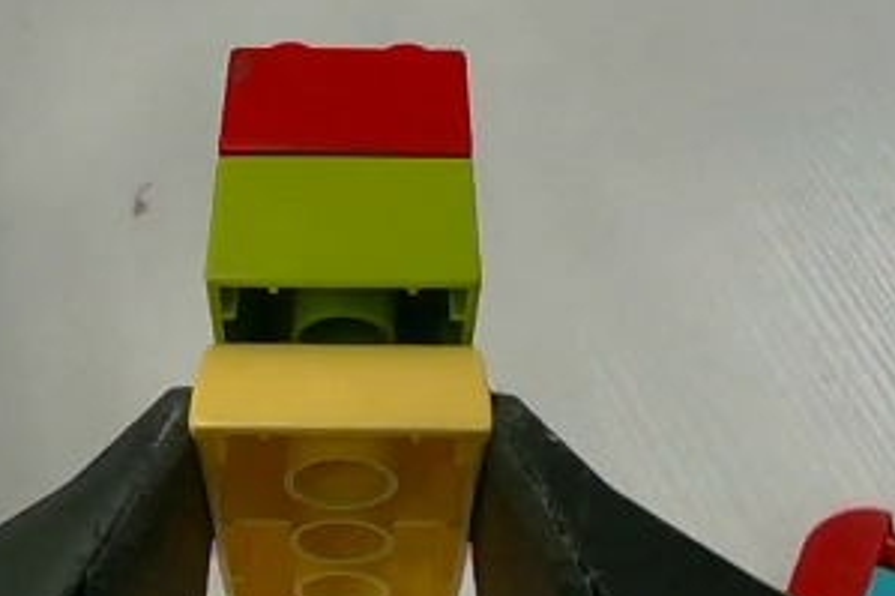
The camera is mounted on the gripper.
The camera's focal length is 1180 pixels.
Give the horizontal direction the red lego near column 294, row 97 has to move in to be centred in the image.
right

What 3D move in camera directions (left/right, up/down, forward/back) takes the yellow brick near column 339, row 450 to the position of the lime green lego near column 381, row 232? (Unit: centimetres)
0.5 right, 2.4 up and 1.0 forward

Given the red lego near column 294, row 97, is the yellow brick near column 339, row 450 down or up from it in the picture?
down

